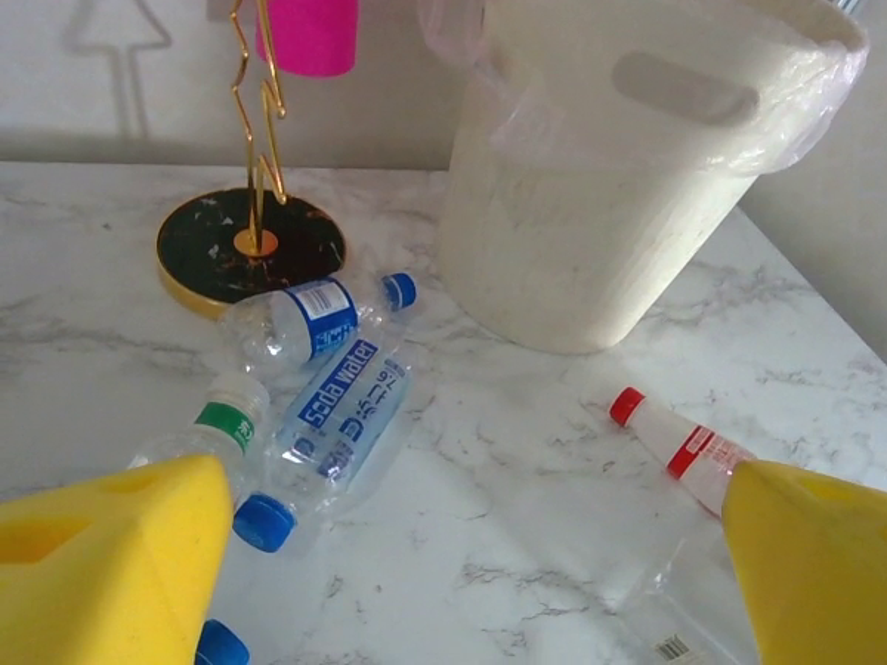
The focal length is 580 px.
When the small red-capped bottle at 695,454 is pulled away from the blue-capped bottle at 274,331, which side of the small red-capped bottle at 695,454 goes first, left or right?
right

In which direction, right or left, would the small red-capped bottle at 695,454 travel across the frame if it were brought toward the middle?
left

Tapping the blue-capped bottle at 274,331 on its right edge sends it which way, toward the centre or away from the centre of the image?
away from the centre

